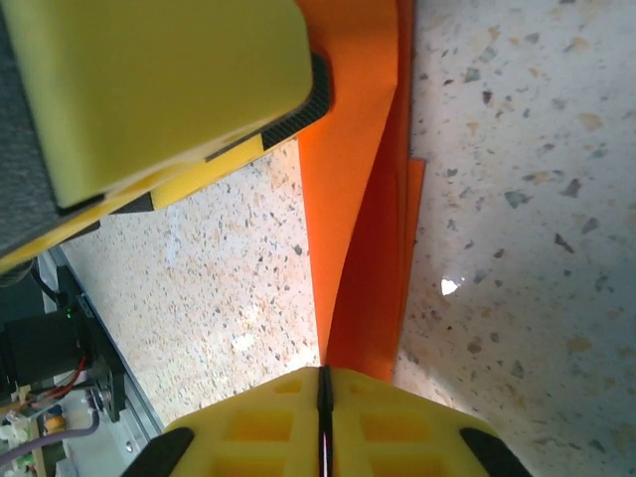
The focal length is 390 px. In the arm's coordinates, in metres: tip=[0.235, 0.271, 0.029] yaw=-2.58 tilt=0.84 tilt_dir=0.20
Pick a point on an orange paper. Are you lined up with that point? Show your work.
Orange paper: at (359, 149)
Going straight down, the gripper lands at: (374, 360)
Offset right in the picture ≈ -0.005 m
Offset up in the picture ≈ 0.056 m
Picture right, in the arm's axes = (cos(yaw), sin(yaw)) = (cos(-2.58), sin(-2.58)) = (-0.846, -0.533)
Picture up, in the arm's axes = (-sin(yaw), cos(yaw)) = (0.533, -0.846)
Move = offset right * picture right + offset up * picture up = -0.005 * (-0.846, -0.533) + 0.056 * (0.533, -0.846) = (0.034, -0.045) m
Target = tip + move = (0.235, 0.271) + (0.034, -0.045) = (0.269, 0.226) m
Distance to move = sqrt(0.034^2 + (-0.045)^2) = 0.056 m
Lined up (within 0.02 m)? 0.056 >= 0.02, so no
